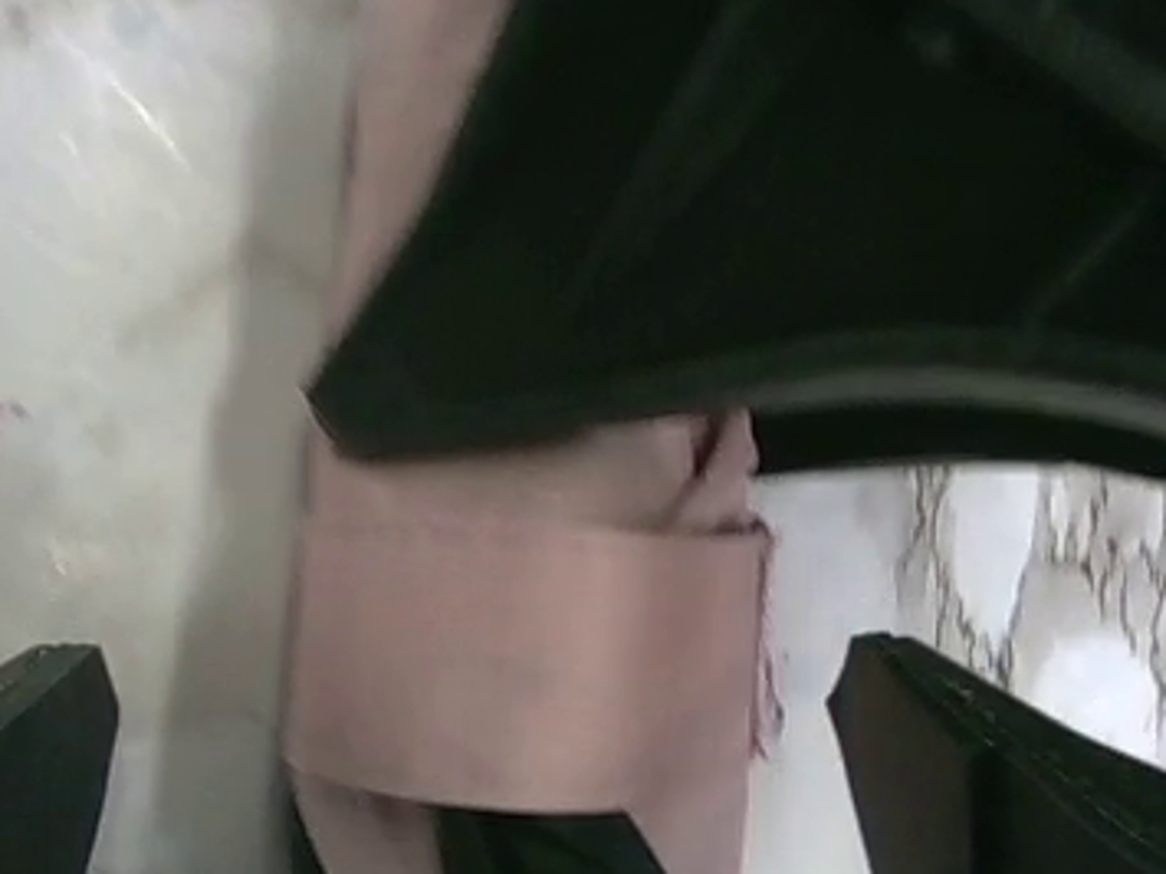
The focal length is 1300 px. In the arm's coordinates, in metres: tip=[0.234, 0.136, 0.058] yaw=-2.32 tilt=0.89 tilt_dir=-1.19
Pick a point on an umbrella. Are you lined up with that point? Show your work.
Umbrella: at (517, 662)
Going straight down, the gripper lands at: (472, 673)
Error right in the picture ≈ 0.003 m
Error up in the picture ≈ 0.001 m
Picture right, in the arm's axes = (cos(yaw), sin(yaw)) = (cos(-2.32), sin(-2.32)) = (-0.681, -0.732)
Picture up, in the arm's axes = (-sin(yaw), cos(yaw)) = (0.732, -0.681)
Move = error right × picture right + error up × picture up = 0.003 × (-0.681, -0.732) + 0.001 × (0.732, -0.681) = (-0.001, -0.003) m
Goal = tip + move = (0.234, 0.136) + (-0.001, -0.003) = (0.233, 0.133) m
Distance to move = √((-0.001)² + (-0.003)²) = 0.003 m
Lined up (within 0.02 m)? 0.003 < 0.02, so yes
